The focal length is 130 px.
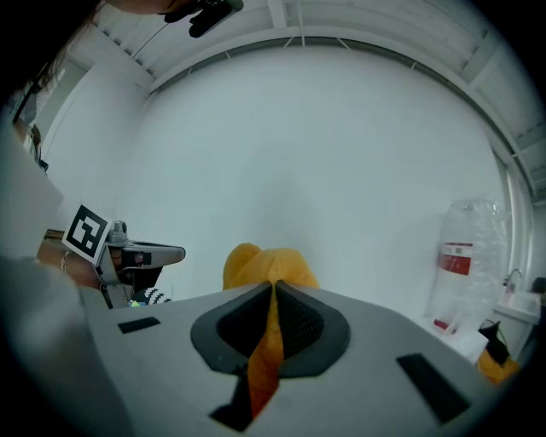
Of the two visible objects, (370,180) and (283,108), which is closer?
(370,180)

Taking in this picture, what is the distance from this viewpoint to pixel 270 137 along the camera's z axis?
1.665 ft

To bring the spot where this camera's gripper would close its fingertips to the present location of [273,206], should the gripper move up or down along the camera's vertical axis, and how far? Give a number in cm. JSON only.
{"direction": "up", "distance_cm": 9.8}

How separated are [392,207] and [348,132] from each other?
352 millimetres

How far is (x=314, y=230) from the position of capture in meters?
0.43

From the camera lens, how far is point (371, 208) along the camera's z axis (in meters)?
0.40

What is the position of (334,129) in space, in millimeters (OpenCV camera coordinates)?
(259, -378, 454)

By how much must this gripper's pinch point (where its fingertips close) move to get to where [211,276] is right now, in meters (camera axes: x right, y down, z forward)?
(-0.261, 0.198, 0.385)

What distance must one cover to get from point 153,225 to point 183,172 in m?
0.36

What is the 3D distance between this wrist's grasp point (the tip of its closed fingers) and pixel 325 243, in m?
0.36

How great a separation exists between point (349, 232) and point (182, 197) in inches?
29.85

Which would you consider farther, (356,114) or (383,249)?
(356,114)

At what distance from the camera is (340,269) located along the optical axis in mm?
397

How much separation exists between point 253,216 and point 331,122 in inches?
20.73

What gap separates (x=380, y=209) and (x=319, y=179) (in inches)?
9.97

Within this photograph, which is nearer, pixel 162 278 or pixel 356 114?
pixel 356 114

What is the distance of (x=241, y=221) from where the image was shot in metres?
0.49

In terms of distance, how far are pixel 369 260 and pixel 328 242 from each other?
0.551 feet

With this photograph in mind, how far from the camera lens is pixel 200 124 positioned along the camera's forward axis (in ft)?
2.02

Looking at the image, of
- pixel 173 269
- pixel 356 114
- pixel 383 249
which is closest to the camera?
pixel 383 249

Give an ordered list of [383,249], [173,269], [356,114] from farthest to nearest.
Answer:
1. [173,269]
2. [356,114]
3. [383,249]

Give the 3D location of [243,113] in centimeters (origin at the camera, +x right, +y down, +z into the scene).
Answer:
(-15.8, -54.6, 55.7)

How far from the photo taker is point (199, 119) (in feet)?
2.05

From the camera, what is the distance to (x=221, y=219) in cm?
50.9

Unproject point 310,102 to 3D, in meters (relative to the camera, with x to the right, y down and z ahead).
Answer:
(0.176, -0.562, 0.491)

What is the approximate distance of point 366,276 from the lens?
37.4 centimetres

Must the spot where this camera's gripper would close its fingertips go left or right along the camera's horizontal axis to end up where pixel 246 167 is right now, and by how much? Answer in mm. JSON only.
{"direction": "left", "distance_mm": 105}
